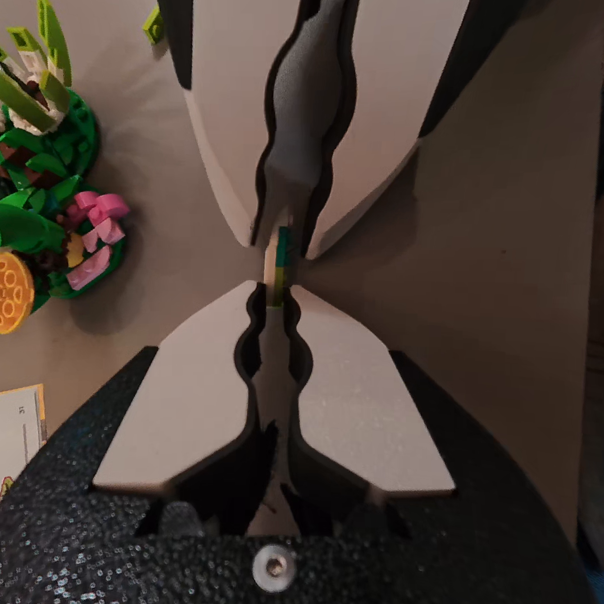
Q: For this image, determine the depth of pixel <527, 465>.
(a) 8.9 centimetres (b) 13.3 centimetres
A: (b) 13.3 centimetres
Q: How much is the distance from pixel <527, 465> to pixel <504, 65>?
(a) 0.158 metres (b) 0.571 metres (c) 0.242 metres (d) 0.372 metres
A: (a) 0.158 metres
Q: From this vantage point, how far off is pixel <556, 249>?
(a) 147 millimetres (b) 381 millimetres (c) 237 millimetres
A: (a) 147 millimetres
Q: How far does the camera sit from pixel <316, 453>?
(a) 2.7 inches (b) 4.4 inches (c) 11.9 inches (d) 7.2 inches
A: (a) 2.7 inches
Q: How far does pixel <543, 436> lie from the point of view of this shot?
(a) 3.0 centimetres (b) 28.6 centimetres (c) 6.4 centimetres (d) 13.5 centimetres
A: (d) 13.5 centimetres
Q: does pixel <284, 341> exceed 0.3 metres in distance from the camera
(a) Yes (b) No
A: (b) No
